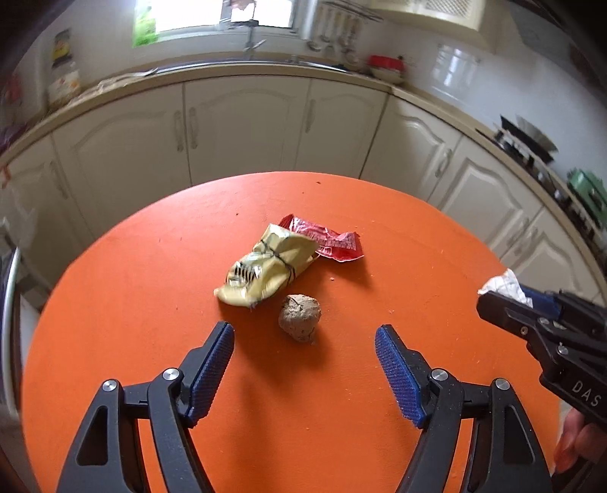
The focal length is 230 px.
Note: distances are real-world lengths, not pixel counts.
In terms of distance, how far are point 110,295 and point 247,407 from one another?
11.9cm

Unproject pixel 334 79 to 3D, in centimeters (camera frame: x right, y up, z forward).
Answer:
(8.4, 49.7, 52.5)

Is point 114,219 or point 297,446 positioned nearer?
point 297,446

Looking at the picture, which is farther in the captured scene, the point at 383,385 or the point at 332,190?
the point at 332,190

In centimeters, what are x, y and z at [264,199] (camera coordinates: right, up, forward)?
(-3.6, 5.8, 21.6)

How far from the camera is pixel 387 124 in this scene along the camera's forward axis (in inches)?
30.03

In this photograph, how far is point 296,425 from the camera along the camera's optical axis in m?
0.11

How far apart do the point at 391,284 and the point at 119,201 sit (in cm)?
60.5

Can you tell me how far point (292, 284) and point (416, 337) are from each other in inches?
3.78

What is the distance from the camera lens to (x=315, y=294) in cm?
16.4

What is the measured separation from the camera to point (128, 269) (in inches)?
5.73

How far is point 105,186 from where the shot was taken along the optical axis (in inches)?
15.87

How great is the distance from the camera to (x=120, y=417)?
0.05 metres

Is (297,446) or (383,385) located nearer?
(297,446)

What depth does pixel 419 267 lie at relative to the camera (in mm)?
198

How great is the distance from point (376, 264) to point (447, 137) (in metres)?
0.74

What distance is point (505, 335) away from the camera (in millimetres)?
167
